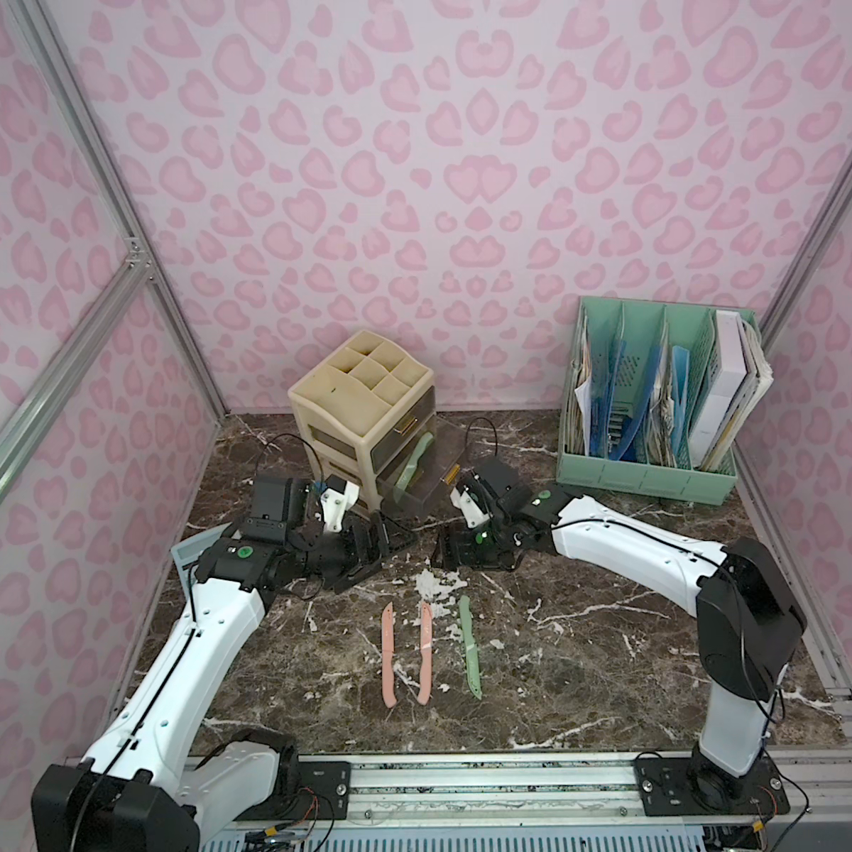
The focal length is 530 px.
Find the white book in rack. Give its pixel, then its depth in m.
(738, 374), 0.937 m
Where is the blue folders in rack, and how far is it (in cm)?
(606, 375), 98.6 cm
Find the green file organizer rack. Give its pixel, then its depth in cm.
(654, 392), 95.1 cm
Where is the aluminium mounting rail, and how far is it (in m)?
(571, 793), 0.760 m
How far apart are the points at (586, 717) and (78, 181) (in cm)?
113.1
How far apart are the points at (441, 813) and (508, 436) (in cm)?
71.8
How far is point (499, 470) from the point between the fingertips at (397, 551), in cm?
19.3
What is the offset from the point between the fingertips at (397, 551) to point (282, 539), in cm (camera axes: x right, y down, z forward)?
-11.6, -4.2, -15.8
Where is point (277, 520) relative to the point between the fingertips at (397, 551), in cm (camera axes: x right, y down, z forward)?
-12.2, -6.4, -16.0
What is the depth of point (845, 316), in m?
0.920
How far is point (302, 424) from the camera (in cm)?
91.1
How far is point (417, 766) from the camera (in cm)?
78.4
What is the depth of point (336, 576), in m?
0.688
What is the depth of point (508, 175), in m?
0.894
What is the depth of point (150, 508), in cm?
101.2
